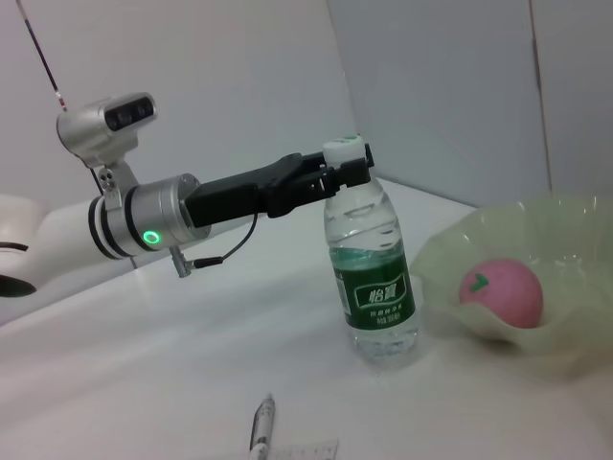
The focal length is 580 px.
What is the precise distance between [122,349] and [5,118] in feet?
1.105

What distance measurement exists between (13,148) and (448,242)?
1.826 feet

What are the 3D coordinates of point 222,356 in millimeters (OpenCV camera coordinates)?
(-89, 123, 570)

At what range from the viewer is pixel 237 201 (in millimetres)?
452

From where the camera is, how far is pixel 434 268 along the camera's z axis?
531 mm

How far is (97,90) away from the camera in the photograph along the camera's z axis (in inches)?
30.38

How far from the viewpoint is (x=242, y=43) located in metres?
0.838

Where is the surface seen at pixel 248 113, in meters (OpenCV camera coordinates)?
(-0.097, -0.176, 0.869)

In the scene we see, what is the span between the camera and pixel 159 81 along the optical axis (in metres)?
0.802

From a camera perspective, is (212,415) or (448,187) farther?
(448,187)

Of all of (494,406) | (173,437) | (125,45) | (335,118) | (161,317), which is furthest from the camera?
(335,118)

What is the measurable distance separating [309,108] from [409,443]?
61.1cm

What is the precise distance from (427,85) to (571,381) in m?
0.427

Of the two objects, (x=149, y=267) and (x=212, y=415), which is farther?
(x=149, y=267)

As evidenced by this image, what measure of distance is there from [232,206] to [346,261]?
9.9 centimetres

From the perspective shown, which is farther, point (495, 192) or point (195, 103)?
point (195, 103)

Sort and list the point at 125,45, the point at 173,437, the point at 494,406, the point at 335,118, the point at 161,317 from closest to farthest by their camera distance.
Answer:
the point at 494,406, the point at 173,437, the point at 161,317, the point at 125,45, the point at 335,118

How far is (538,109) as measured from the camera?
580 mm

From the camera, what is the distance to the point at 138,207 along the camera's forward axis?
470 mm

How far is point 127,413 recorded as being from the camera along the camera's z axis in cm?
52.6

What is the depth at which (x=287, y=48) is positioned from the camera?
86.9 cm

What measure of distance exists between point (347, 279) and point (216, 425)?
0.162 m

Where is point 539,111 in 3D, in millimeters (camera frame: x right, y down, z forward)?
(224, -118, 580)
